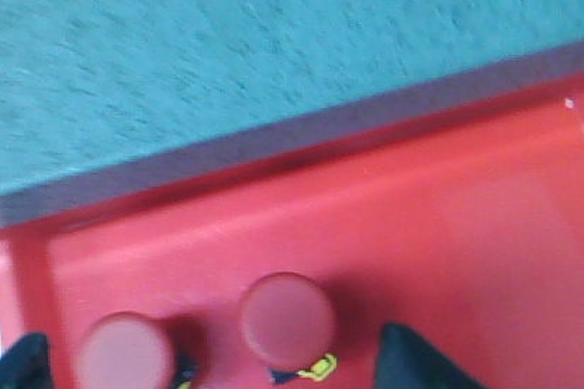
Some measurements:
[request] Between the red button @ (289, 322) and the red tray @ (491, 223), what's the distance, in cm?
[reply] Around 13.9 cm
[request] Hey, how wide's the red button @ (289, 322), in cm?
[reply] Around 3.6 cm
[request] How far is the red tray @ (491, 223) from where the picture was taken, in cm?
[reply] Around 34.7 cm
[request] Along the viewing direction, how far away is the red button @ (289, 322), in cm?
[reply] Around 26.9 cm
